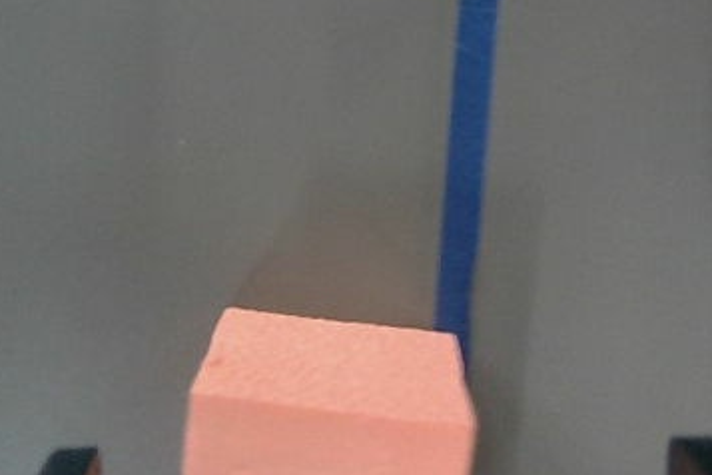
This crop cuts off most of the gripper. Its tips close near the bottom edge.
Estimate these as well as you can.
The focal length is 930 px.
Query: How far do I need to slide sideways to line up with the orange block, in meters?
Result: left by 0.008
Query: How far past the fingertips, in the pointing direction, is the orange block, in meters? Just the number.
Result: 0.013
